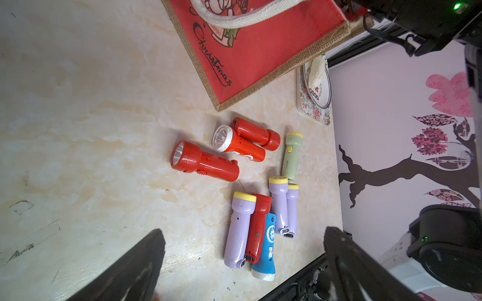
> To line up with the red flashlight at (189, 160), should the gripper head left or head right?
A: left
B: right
A
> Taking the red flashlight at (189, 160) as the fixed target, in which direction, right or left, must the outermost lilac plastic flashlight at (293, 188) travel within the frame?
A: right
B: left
B
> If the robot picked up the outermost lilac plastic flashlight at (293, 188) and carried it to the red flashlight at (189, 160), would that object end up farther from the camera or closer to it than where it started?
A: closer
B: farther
A
